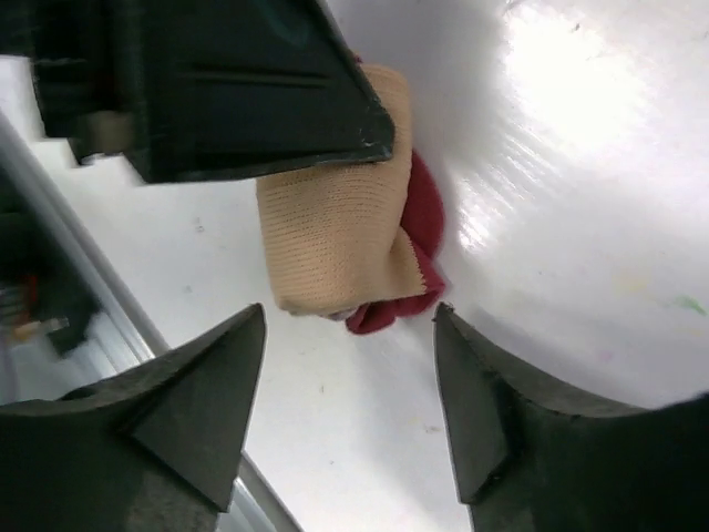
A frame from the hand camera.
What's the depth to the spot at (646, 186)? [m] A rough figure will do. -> 0.14 meters
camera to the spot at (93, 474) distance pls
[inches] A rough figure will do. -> 2 inches
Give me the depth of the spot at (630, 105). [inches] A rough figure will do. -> 5 inches
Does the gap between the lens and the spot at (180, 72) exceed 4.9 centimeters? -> yes
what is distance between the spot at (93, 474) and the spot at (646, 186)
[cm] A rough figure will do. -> 16 centimeters
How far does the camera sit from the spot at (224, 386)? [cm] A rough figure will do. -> 11 centimeters
